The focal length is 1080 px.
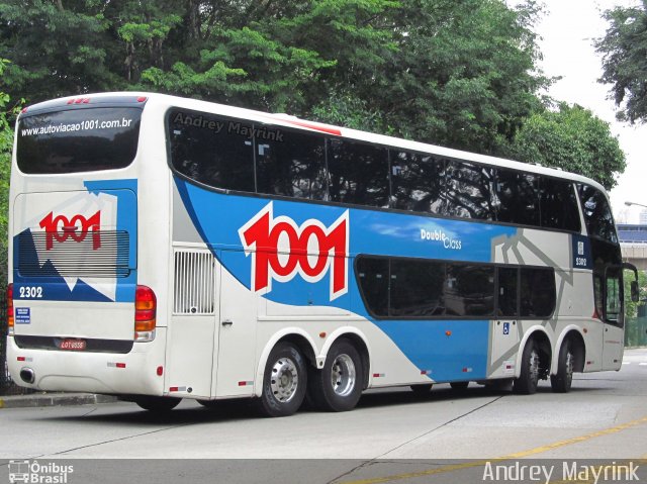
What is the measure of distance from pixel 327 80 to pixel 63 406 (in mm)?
12955

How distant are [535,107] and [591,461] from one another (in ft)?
69.6

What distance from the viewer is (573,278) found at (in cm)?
2148

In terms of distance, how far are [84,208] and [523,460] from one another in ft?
20.6

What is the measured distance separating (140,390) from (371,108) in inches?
658

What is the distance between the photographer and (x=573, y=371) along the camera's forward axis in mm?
21656

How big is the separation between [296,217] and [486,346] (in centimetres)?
560

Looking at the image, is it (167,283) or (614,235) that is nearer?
(167,283)

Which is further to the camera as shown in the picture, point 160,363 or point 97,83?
point 97,83

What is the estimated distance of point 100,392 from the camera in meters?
13.2

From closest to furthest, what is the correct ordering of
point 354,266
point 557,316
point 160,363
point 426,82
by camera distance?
point 160,363 < point 354,266 < point 557,316 < point 426,82

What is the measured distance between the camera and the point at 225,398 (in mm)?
13828

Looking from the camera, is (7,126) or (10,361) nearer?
(10,361)

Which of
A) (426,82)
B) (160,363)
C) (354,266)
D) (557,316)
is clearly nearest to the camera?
(160,363)

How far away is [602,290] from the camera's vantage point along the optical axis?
73.4 feet

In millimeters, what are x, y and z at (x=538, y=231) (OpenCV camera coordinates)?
(4042, -190, 20406)

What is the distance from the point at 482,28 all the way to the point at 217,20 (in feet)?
23.8

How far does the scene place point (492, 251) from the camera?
19094 millimetres

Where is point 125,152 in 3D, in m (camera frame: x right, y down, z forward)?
(-2.39, -1.09, 13.12)

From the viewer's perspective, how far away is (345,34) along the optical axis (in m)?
25.8

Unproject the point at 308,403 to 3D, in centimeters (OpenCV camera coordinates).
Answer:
(-22, 238, 1598)

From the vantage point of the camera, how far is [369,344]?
1617 cm

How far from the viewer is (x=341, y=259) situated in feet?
51.5
